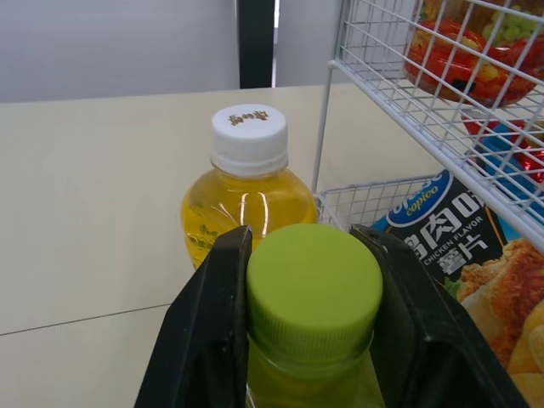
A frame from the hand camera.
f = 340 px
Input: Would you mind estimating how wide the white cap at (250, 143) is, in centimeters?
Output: 2.7 cm
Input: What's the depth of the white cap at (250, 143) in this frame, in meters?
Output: 0.117 m
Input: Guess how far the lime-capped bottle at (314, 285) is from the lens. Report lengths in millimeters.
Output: 69 mm
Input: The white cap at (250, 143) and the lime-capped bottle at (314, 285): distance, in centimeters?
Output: 6.3 cm
